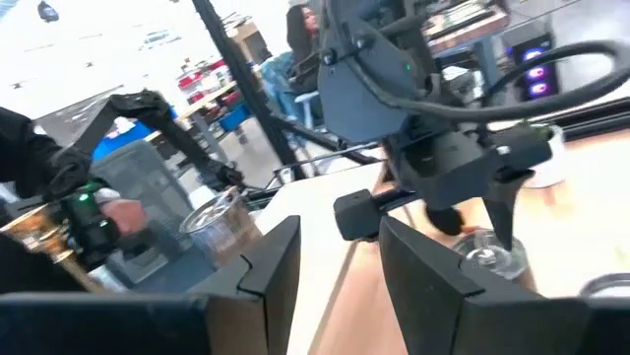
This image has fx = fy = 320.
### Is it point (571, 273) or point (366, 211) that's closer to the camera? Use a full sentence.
Of point (571, 273) and point (366, 211), the camera is closer to point (366, 211).

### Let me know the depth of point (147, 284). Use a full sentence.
The camera sees point (147, 284) at a depth of 1512mm.

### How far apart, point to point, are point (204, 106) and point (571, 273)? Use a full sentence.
In the real scene, point (204, 106) and point (571, 273) are separated by 4887mm, point to point.

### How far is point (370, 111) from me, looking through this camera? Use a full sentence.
The range from the camera to point (370, 111) is 205mm.

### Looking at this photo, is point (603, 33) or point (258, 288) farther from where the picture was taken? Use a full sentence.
Between point (603, 33) and point (258, 288), the one lying at greater depth is point (603, 33).

